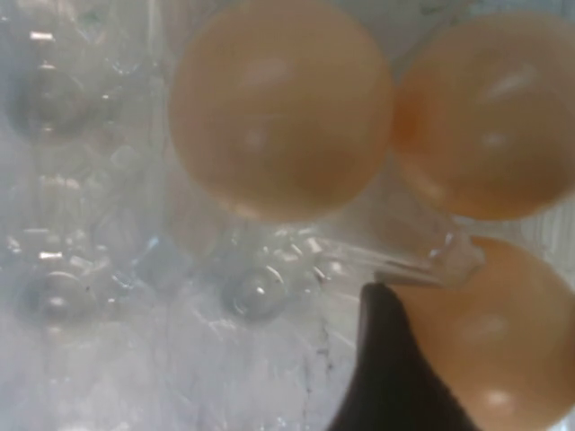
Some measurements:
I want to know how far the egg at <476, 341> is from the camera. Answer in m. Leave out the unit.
0.110
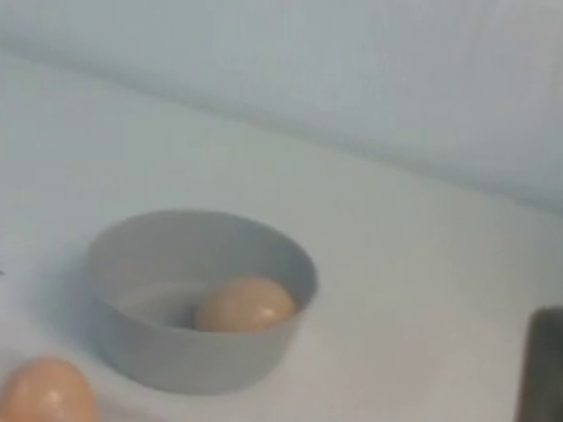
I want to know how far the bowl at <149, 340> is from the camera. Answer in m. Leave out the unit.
0.549
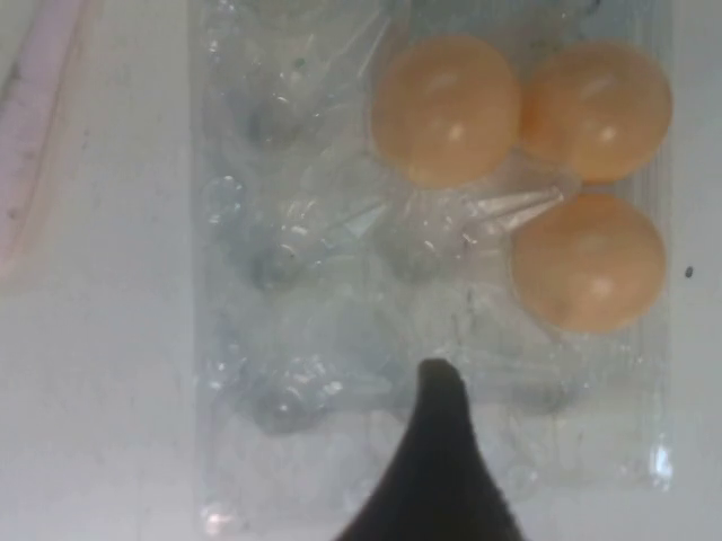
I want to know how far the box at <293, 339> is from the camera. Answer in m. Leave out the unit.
0.246
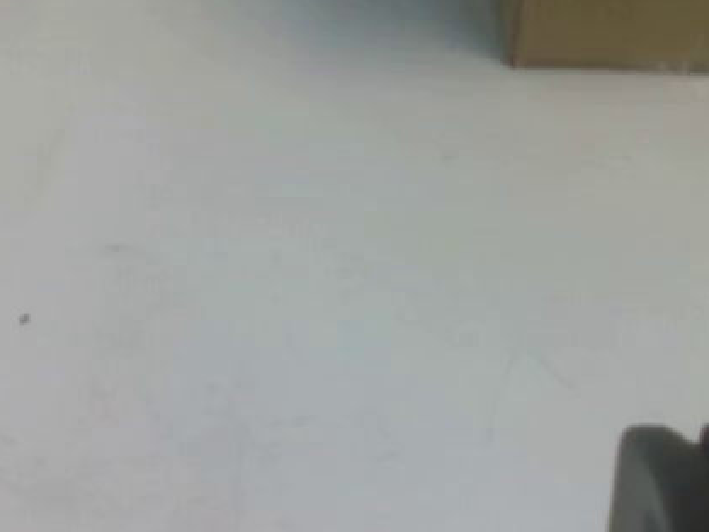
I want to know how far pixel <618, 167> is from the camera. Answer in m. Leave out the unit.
0.427
